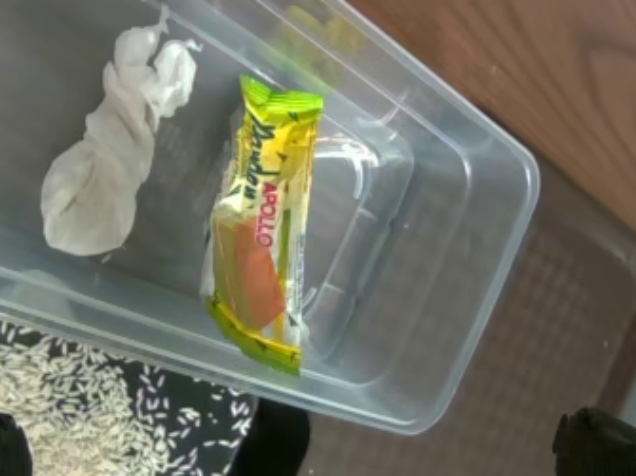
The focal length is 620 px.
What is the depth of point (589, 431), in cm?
8.4
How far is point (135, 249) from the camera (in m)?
0.289
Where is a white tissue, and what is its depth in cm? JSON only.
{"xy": [99, 171], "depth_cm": 24.7}
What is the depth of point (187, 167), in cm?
29.5
